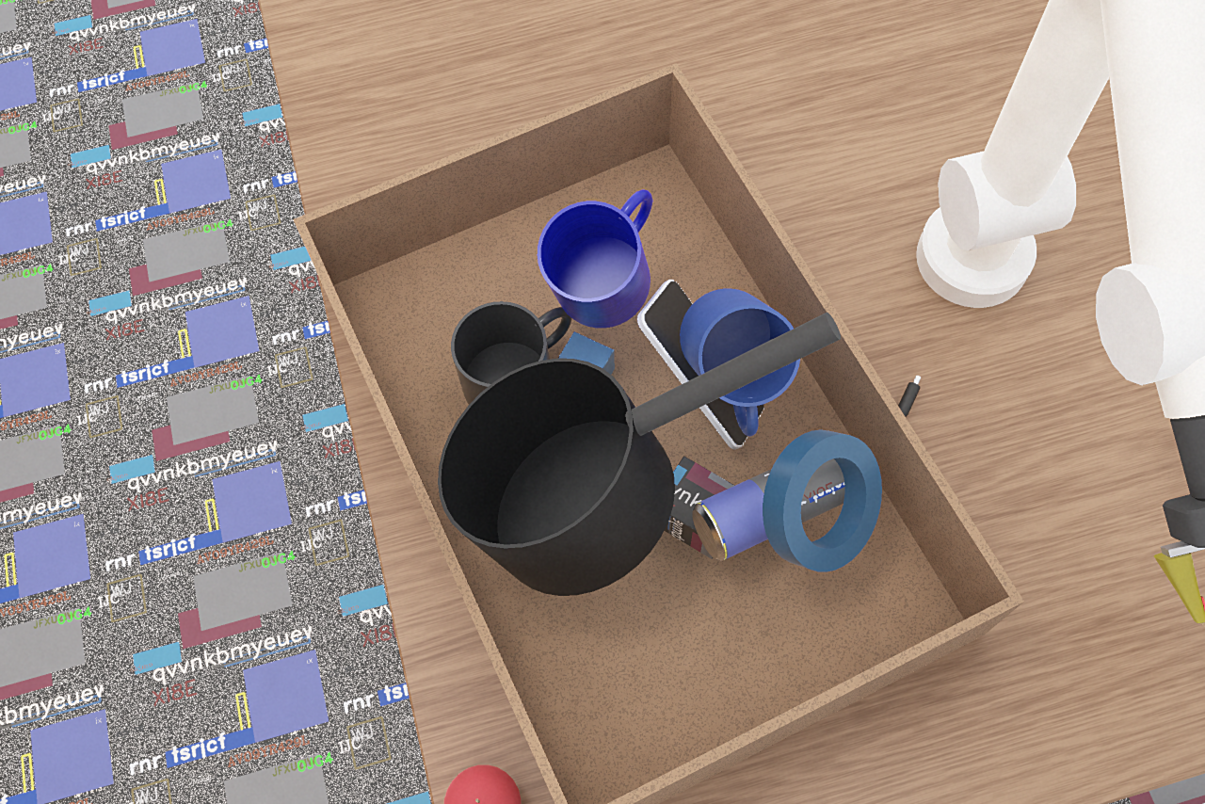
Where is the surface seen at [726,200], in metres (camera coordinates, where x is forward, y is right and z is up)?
(1.179, 0.122, 0.199)

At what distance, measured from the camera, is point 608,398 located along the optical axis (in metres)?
0.994

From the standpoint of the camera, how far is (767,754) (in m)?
1.021

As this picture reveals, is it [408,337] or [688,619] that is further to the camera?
[408,337]

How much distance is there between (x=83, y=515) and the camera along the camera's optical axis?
205.9cm

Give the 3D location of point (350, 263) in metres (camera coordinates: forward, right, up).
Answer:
(1.194, -0.252, 0.139)

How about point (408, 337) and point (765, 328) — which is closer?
point (765, 328)

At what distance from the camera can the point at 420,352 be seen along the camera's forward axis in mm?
1180

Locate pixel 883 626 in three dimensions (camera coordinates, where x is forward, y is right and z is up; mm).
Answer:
(1060, 250, -199)

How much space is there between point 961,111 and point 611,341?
467mm

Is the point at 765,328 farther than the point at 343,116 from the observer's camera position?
No

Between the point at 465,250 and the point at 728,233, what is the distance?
0.269 metres

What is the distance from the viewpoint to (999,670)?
3.430 ft

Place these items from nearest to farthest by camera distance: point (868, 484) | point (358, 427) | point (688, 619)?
1. point (868, 484)
2. point (688, 619)
3. point (358, 427)

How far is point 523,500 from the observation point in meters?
1.027

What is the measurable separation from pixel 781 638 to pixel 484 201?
20.47 inches

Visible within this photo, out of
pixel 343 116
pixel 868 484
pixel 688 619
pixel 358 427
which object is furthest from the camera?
pixel 343 116

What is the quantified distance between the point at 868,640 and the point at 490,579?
341mm

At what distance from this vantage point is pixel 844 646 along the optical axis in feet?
3.458

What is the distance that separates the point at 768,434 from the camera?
1137 mm

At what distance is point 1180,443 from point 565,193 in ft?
2.140

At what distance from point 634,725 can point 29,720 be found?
4.334ft

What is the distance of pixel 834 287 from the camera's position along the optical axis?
3.947 ft
